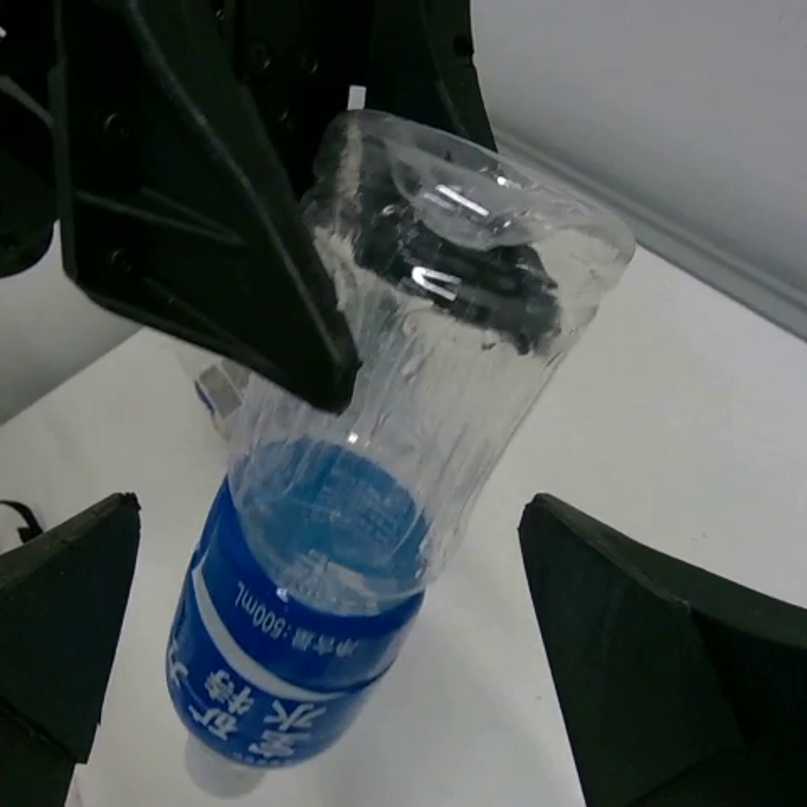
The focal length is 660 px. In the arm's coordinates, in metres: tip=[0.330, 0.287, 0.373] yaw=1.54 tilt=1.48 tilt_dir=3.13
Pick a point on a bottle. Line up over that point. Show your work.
Bottle: pixel (394, 463)
Going straight down, the gripper lands at: (329, 507)
Gap right in the image: about 0.018 m
Gap up in the image: about 0.000 m
Image right, in the arm's axes = (cos(yaw), sin(yaw)) = (cos(1.54), sin(1.54)) = (0.031, 1.000)
Image up, in the arm's axes = (-sin(yaw), cos(yaw)) = (-1.000, 0.031)
Move = gap right * image right + gap up * image up = 0.018 * (0.031, 1.000) + 0.000 * (-1.000, 0.031) = (0.001, 0.018) m
Target = tip + move = (0.330, 0.287) + (0.001, 0.018) = (0.331, 0.305) m
Distance to move = sqrt(0.001^2 + 0.018^2) = 0.018 m
Lined up already (within 0.02 m)? 0.018 < 0.02, so yes
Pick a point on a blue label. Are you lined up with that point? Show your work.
Blue label: pixel (271, 673)
Going straight down, the gripper lands at: (329, 507)
Gap right in the image: about -0.022 m
Gap up in the image: about -0.029 m
Image right, in the arm's axes = (cos(yaw), sin(yaw)) = (cos(1.54), sin(1.54)) = (0.031, 1.000)
Image up, in the arm's axes = (-sin(yaw), cos(yaw)) = (-1.000, 0.031)
Move = gap right * image right + gap up * image up = -0.022 * (0.031, 1.000) + (-0.029) * (-1.000, 0.031) = (0.028, -0.023) m
Target = tip + move = (0.330, 0.287) + (0.028, -0.023) = (0.358, 0.264) m
Distance to move = sqrt(0.028^2 + (-0.023)^2) = 0.036 m
Lined up (within 0.02 m)? 0.036 >= 0.02, so no
